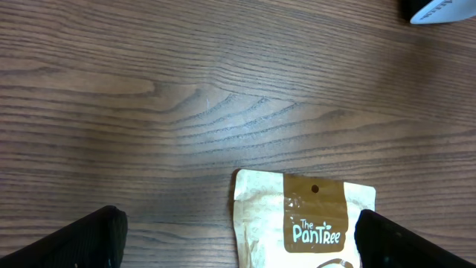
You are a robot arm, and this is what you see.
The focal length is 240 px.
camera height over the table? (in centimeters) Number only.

21.9

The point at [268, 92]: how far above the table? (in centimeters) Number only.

0.0

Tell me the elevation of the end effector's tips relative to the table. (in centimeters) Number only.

12.6

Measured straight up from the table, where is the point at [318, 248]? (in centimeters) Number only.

2.8

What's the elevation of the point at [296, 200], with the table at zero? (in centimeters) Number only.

1.8

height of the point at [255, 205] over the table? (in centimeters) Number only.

1.9

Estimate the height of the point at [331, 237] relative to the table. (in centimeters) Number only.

2.5

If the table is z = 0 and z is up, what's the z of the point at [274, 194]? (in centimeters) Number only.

1.7

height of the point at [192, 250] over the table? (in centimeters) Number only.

0.0

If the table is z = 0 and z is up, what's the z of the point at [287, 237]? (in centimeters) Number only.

3.0

